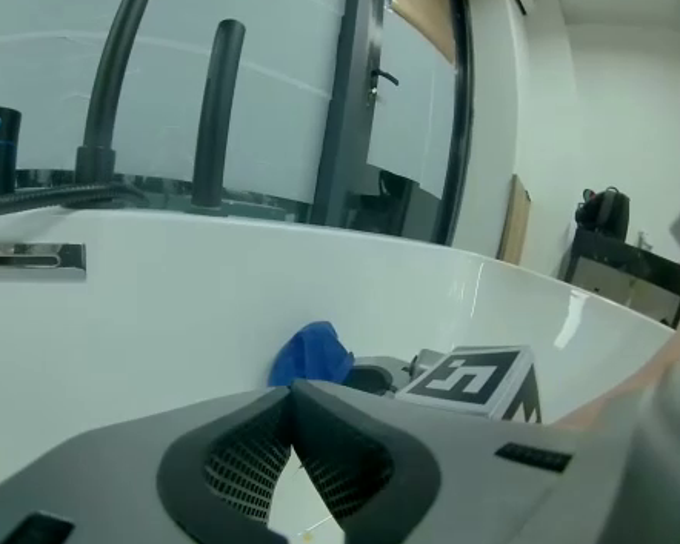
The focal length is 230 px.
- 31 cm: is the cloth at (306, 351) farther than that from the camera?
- no
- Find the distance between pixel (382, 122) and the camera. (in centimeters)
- I'd estimate 84.1 cm.
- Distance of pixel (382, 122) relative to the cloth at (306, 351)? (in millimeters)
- Around 941 mm.
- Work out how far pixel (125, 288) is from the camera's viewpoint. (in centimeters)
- Depth: 12.2 cm.
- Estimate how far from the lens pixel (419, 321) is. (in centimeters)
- About 39.9 cm from the camera.
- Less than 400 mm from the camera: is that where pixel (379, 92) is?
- no
